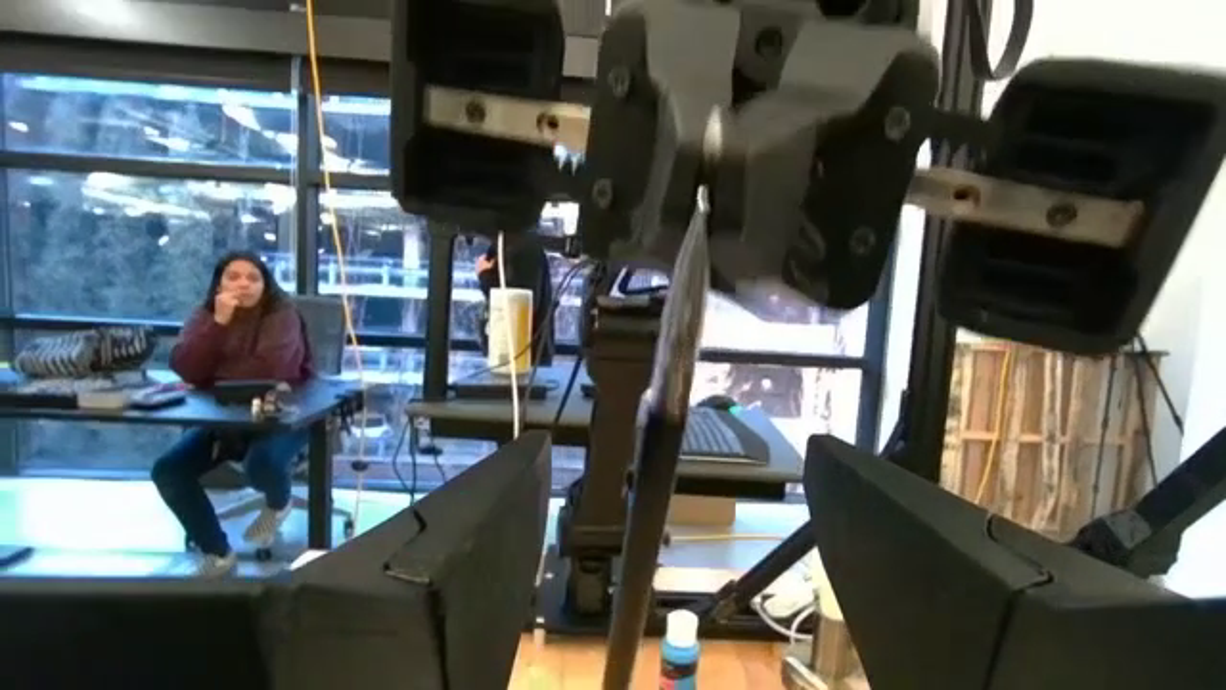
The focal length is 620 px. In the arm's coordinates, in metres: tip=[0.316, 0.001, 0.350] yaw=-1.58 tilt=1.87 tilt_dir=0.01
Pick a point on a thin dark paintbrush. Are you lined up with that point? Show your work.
Thin dark paintbrush: at (652, 441)
Going straight down, the gripper lands at: (676, 459)
Gap right in the image ≈ -0.005 m
Gap up in the image ≈ -0.012 m (measured in the arm's xy plane; from this camera angle, the point appears above the landing spot)
Image right, in the arm's axes = (cos(yaw), sin(yaw)) = (cos(-1.58), sin(-1.58)) = (-0.009, -1.000)
Image up, in the arm's axes = (-sin(yaw), cos(yaw)) = (1.000, -0.009)
Move = gap right × image right + gap up × image up = -0.005 × (-0.009, -1.000) + (-0.012) × (1.000, -0.009) = (-0.012, 0.005) m
Goal = tip + move = (0.316, 0.001) + (-0.012, 0.005) = (0.304, 0.006) m
Distance to move = √((-0.012)² + 0.005²) = 0.013 m
Lined up (within 0.02 m)? 0.013 < 0.02, so yes
